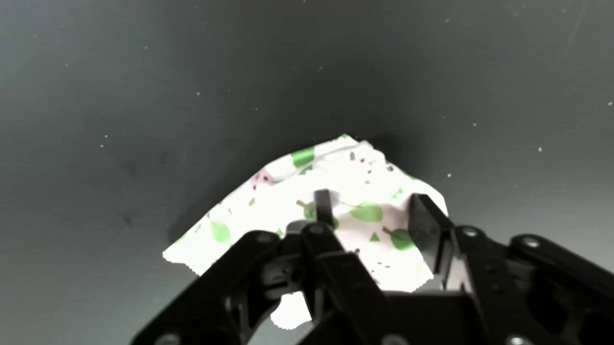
- Find the cloth. Give the pixel, then the depth in cm. Answer in JSON.
- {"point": [268, 215], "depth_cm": 17.8}
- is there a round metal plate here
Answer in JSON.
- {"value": false}
